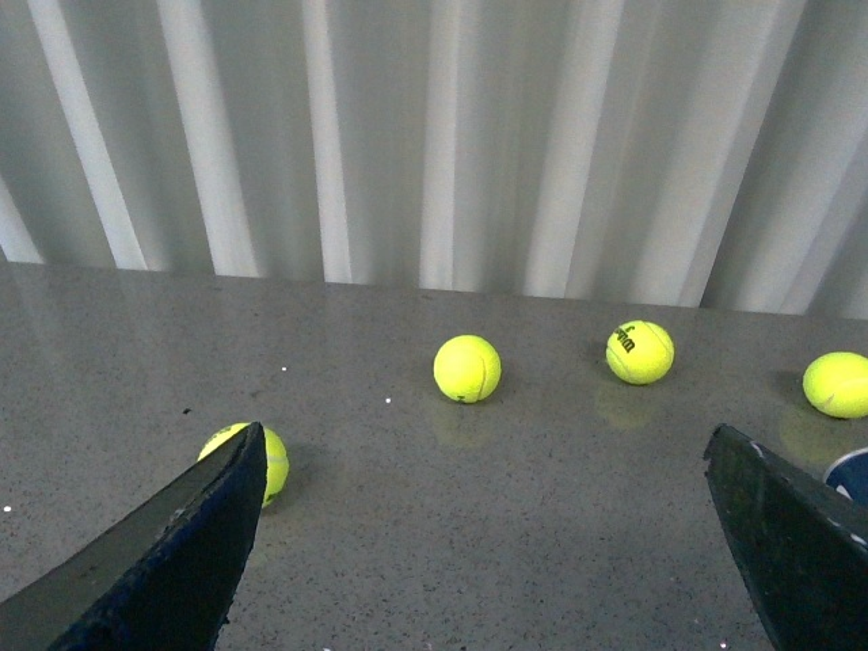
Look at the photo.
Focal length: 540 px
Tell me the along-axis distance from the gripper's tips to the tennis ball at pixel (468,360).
~363 mm.
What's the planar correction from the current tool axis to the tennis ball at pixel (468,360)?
Right 26 mm, down 214 mm.
